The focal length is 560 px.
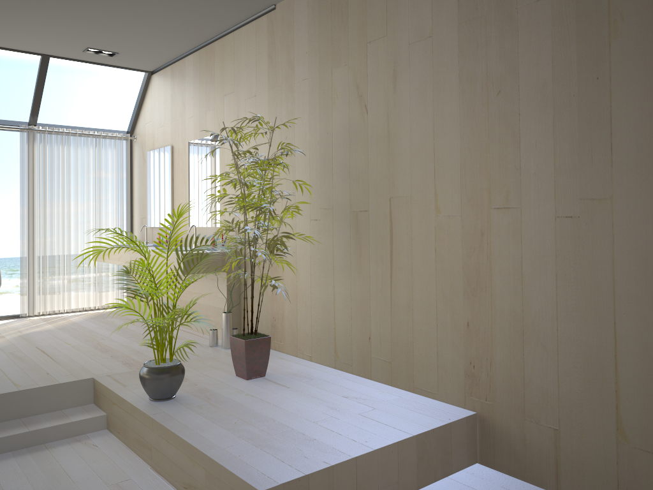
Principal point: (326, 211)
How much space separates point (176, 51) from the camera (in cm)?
572

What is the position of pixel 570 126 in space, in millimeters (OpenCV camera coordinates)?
(1126, -390, 2606)

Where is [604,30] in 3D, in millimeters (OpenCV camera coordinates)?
(1225, -792, 2484)

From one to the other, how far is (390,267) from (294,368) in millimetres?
1065

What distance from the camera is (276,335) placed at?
448 cm

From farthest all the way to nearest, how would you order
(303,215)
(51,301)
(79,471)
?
(51,301) → (303,215) → (79,471)

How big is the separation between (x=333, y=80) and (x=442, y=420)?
7.57 feet

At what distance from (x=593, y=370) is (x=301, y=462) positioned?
4.44ft

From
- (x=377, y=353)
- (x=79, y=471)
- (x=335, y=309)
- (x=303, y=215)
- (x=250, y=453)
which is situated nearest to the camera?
(x=250, y=453)

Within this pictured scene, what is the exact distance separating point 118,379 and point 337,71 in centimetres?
253

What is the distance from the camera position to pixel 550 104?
8.80ft

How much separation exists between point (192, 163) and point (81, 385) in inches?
101

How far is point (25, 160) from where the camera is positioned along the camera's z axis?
6.11 meters

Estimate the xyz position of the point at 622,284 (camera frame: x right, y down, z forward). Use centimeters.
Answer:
(127, 32, 242)

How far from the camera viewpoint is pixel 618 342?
2434 millimetres

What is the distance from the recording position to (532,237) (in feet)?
9.04

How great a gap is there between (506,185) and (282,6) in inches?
97.9

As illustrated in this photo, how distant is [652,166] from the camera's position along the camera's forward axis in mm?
2331

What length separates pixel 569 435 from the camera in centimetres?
261

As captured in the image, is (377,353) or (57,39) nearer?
(377,353)

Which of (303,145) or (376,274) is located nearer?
(376,274)

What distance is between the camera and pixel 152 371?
10.5 feet

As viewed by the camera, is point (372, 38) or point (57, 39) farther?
point (57, 39)
